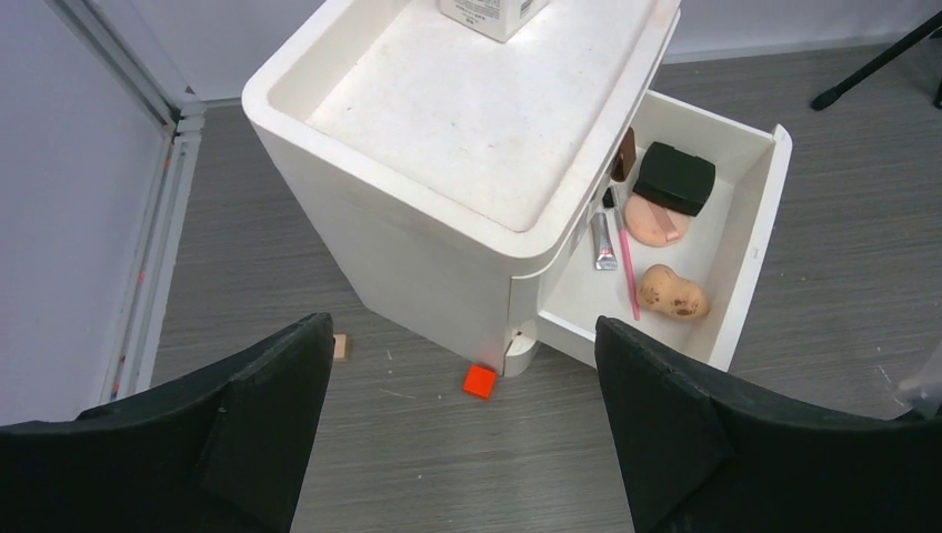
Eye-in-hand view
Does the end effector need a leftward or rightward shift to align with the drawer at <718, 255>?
That's right.
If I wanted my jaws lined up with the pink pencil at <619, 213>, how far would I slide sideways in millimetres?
From here, 140 millimeters right.
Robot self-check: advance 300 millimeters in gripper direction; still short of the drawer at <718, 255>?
No.
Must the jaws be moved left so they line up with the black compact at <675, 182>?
No.
